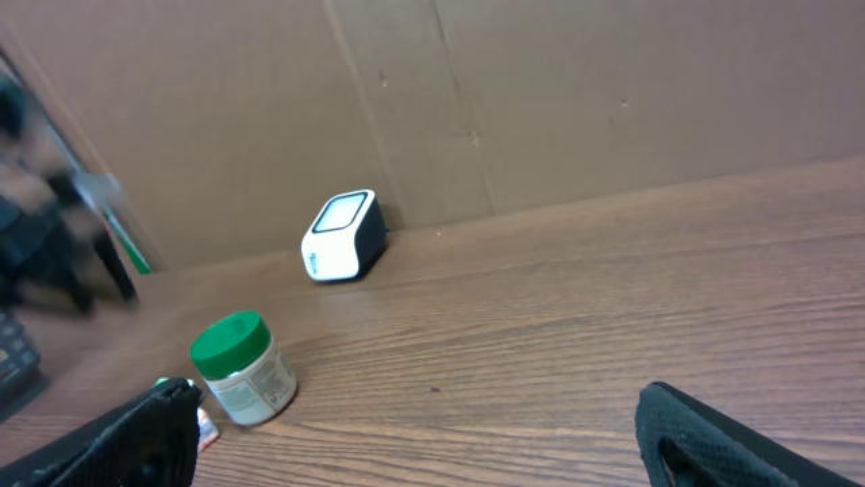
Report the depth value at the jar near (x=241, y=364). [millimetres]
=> 369
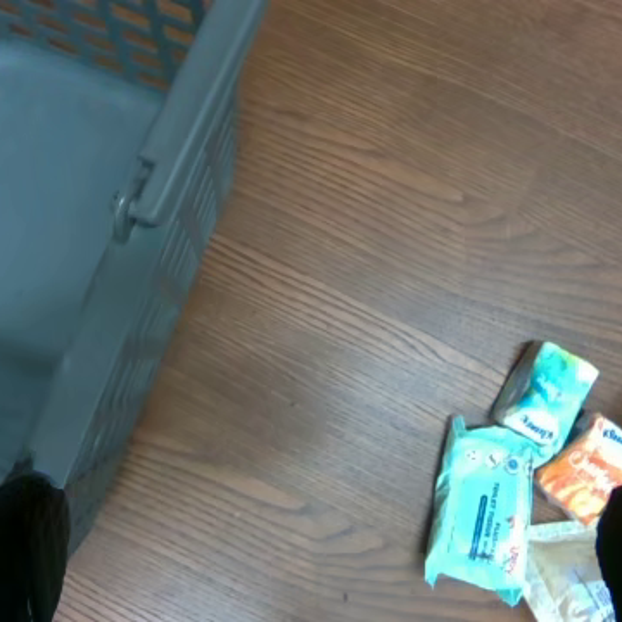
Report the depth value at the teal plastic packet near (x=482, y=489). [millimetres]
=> 428
